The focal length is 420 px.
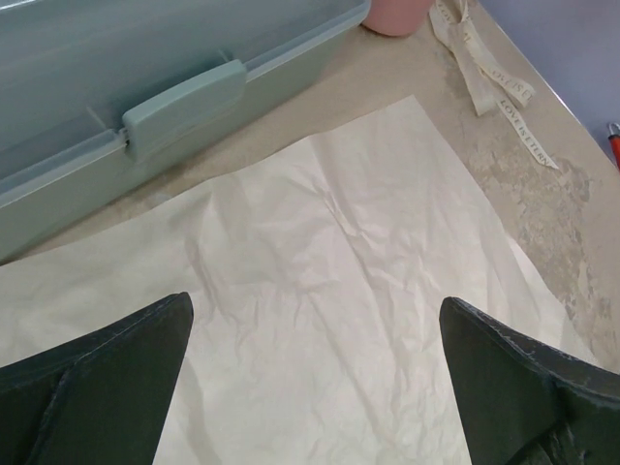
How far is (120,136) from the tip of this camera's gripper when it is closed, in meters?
0.185

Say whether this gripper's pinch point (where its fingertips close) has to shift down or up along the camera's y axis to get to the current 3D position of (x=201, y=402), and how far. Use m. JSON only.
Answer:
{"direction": "down", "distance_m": 0.109}

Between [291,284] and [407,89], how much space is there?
298 mm

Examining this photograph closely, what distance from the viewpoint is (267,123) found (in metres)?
0.439

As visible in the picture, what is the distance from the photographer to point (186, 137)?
334 millimetres

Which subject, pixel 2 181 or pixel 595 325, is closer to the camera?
pixel 2 181

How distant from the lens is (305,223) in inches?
16.21

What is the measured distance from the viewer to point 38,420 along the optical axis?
74mm

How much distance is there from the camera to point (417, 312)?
16.43 inches

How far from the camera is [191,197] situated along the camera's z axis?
38.6cm

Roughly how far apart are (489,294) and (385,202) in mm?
155

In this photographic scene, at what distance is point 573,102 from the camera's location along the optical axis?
0.657m

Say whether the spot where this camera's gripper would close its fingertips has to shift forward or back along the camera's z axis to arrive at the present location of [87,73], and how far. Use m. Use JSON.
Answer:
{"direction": "forward", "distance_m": 0.072}

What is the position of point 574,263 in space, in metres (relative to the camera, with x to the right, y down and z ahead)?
(0.341, 0.040, 0.514)

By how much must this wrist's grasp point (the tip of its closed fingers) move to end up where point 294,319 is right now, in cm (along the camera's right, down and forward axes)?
(-1.5, 5.3, 23.0)

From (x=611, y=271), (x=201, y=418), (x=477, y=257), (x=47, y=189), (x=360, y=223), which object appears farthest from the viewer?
(x=611, y=271)

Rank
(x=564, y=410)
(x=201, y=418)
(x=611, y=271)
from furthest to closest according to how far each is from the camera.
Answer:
(x=611, y=271) > (x=201, y=418) > (x=564, y=410)

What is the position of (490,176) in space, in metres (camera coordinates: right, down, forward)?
(0.230, -0.071, 0.517)

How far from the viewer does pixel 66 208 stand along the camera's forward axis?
0.303m

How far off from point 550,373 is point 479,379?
32mm

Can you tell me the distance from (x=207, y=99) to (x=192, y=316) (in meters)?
0.180

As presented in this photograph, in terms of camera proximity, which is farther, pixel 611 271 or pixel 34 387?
pixel 611 271

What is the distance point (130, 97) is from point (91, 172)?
0.185ft

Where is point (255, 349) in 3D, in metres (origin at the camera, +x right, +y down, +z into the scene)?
(-0.046, 0.099, 0.359)

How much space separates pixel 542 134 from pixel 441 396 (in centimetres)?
41.1

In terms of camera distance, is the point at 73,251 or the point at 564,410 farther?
the point at 73,251

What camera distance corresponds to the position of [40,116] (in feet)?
0.723
